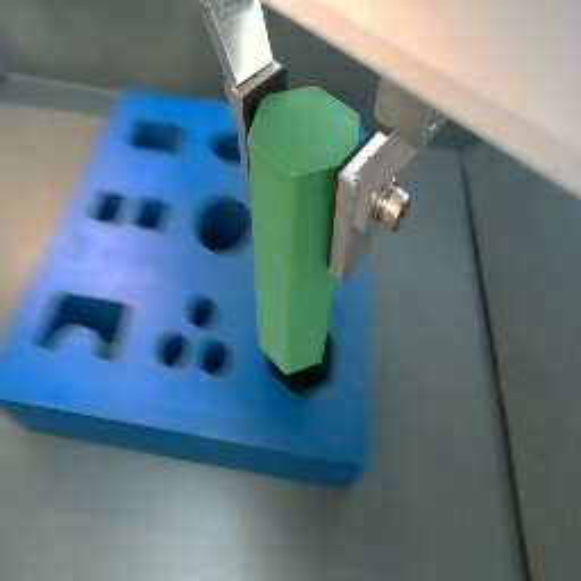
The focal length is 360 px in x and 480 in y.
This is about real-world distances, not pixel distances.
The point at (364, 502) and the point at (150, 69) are 41 cm apart.
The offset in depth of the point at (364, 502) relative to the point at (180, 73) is -17 cm.
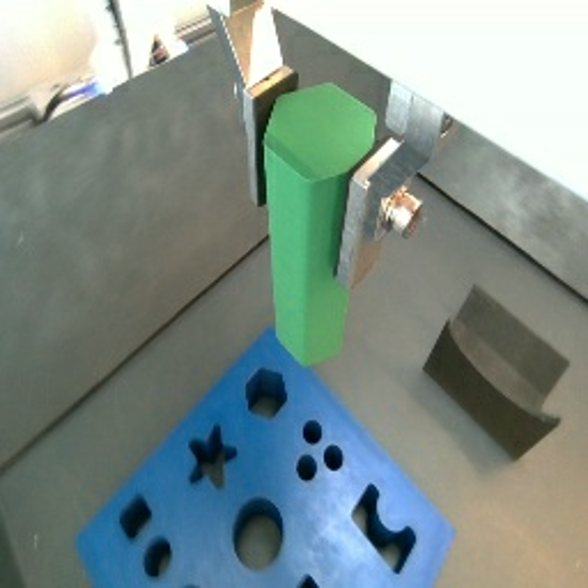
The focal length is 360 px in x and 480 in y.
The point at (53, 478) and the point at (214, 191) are 31 cm apart.
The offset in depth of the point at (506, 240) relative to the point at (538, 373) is 12 cm.
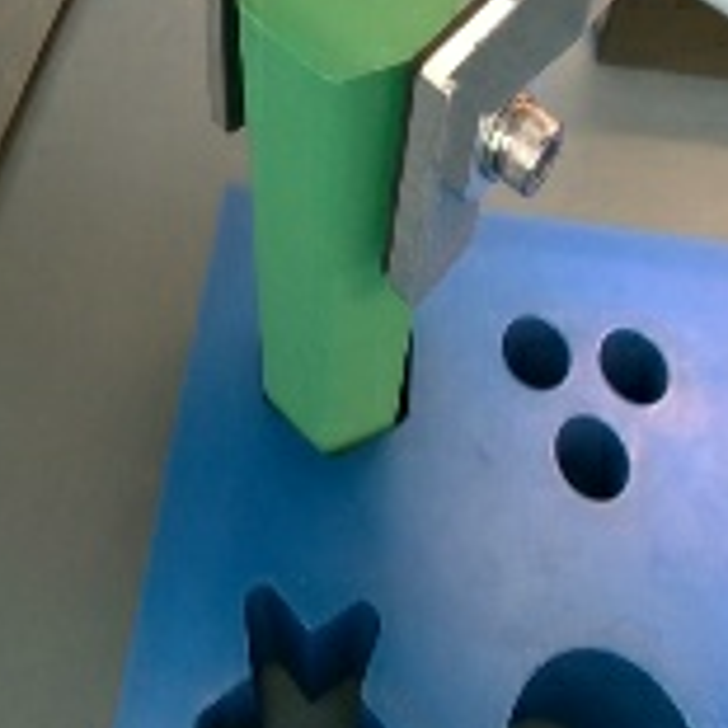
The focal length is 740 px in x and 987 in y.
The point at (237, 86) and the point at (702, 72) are 26 cm apart.
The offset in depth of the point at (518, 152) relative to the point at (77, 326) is -15 cm.
